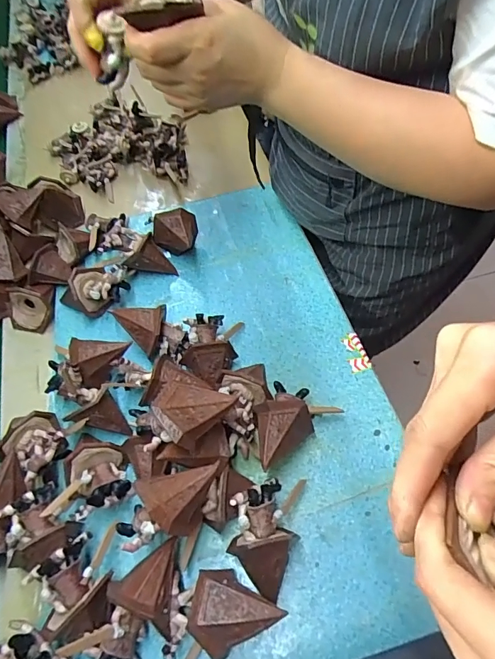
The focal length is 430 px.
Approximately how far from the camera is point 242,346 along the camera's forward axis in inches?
21.20

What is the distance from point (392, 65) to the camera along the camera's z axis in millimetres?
362

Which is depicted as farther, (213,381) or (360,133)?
(213,381)

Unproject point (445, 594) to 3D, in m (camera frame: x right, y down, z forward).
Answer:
(0.069, 0.092, 0.150)

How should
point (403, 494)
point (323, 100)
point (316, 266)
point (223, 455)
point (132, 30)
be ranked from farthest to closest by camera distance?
point (316, 266) > point (223, 455) > point (323, 100) > point (132, 30) > point (403, 494)

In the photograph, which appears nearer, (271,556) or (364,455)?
(271,556)

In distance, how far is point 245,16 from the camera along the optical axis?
330 mm

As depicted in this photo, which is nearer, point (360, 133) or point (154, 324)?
point (360, 133)

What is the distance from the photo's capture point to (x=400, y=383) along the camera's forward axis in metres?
1.269

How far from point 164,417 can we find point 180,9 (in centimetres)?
32.0

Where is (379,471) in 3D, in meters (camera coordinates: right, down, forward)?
(0.138, 0.149, 0.454)

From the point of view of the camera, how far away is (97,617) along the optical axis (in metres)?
0.368

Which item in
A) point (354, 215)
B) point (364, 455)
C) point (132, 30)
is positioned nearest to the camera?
point (132, 30)

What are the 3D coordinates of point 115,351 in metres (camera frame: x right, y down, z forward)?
(-0.149, 0.024, 0.488)

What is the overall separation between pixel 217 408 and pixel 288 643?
217mm

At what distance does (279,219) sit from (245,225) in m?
0.053

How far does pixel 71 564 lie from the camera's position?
0.379m

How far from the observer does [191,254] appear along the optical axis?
62.0 centimetres

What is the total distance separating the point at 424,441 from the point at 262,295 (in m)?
0.421

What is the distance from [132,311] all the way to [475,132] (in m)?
0.385

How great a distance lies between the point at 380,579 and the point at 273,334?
0.284 m

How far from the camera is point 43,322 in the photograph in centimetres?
56.4

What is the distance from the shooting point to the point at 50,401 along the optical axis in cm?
50.7
